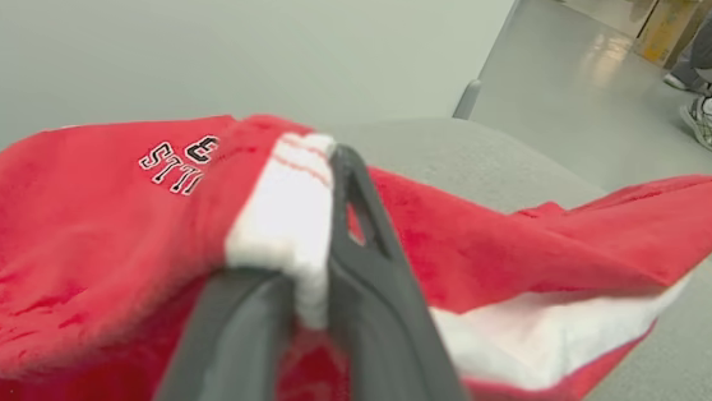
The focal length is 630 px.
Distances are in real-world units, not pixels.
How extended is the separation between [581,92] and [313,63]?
190.0cm

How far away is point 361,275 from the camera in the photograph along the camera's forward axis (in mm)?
75

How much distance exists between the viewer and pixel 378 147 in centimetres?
53.4

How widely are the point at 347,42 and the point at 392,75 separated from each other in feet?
0.47

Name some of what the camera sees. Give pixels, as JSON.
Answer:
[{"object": "garment", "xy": [49, 257]}]

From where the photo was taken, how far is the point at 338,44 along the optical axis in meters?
0.88

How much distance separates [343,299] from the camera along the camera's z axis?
75 mm

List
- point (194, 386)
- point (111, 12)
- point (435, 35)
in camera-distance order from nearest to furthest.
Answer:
point (194, 386)
point (111, 12)
point (435, 35)

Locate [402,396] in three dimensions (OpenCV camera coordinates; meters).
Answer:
(0.005, 0.019, 0.065)

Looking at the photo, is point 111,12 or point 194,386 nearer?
point 194,386

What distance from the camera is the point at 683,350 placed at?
0.43 meters

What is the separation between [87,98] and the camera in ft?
2.13

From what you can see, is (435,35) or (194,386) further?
(435,35)

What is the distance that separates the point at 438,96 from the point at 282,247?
1124 mm

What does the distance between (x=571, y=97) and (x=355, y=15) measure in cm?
173.2

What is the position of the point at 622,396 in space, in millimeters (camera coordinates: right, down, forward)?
(143, 105, 361)

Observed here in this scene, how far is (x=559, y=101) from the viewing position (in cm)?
232.1

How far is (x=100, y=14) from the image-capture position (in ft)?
1.96
